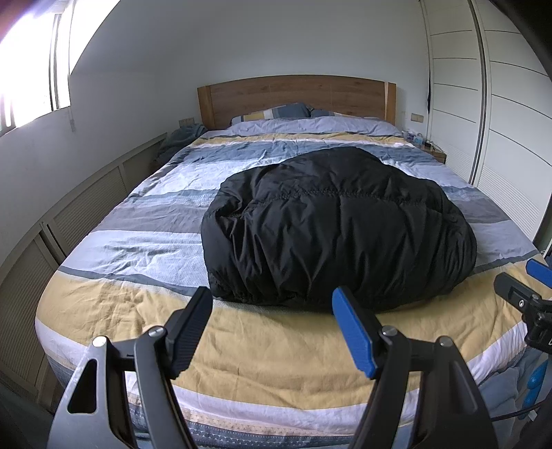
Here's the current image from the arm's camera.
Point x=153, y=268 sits 0.44 meters from the camera.
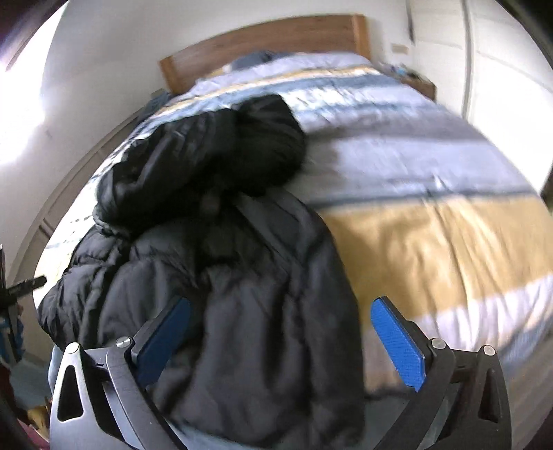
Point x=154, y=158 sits 0.25 meters from the camera.
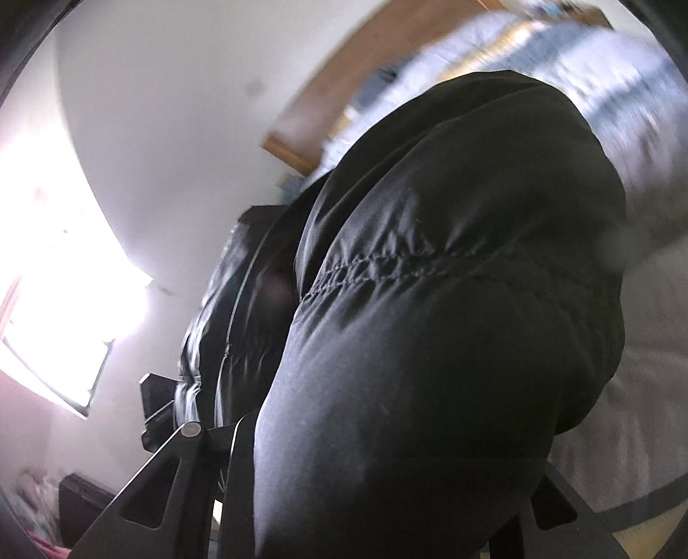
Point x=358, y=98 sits 1.28 meters from the camera.
